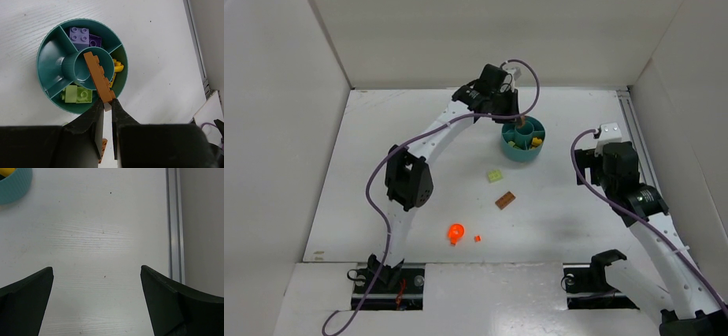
Operator: From the jaws, how far left or right is the metal rail at 173,217 in centimeters? Count left as positive.
Robot: -20.7
Operator: How far must the jaws travel forward to reach the level of the metal rail at 173,217 in centimeters?
Robot: 25.7
